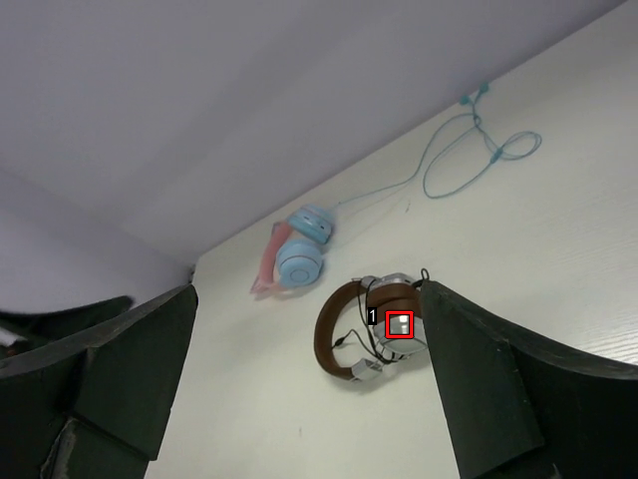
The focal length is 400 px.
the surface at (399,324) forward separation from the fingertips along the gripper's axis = 142 millimetres.
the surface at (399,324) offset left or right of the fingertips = 98 millimetres right.
